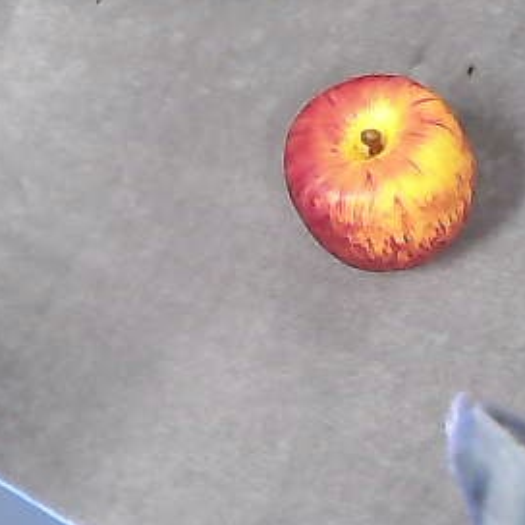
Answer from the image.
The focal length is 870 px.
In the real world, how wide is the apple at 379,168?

2.6 inches.

